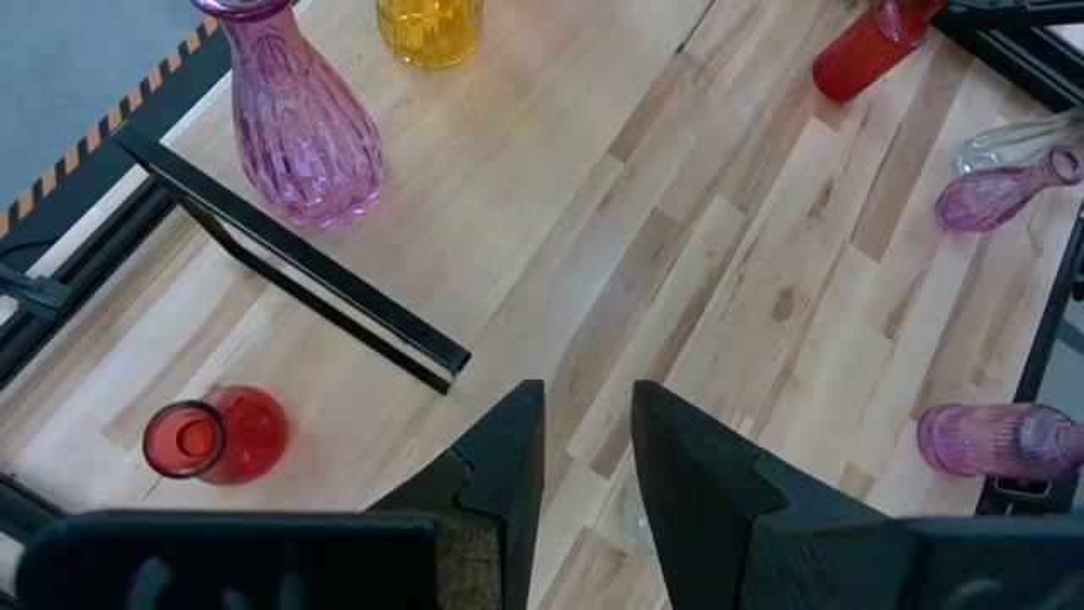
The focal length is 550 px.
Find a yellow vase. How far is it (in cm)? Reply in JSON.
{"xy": [431, 27], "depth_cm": 30.2}
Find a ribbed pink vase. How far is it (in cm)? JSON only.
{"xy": [302, 124], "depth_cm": 23.5}
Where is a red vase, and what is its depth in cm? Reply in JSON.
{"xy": [215, 434], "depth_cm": 31.3}
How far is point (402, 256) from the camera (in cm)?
30.5
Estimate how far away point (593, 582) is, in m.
0.428
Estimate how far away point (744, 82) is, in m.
0.556
